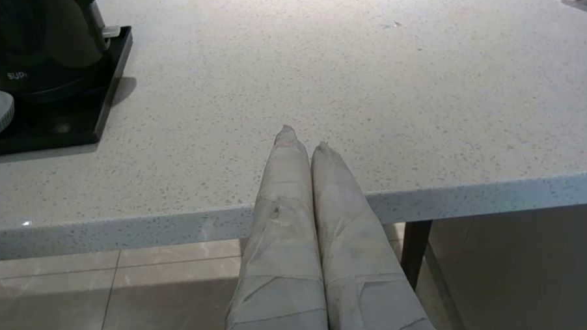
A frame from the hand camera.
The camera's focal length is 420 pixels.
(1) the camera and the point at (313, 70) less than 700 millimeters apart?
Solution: yes
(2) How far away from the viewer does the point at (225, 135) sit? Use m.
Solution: Looks like 0.388 meters.
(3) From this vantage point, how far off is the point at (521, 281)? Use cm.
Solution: Looks like 80.8 centimeters.
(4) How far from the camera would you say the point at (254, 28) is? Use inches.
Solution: Around 22.1 inches.
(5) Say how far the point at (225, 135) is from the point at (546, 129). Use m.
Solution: My estimate is 0.284 meters.
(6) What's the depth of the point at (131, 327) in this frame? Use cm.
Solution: 112.1 centimeters, roughly.
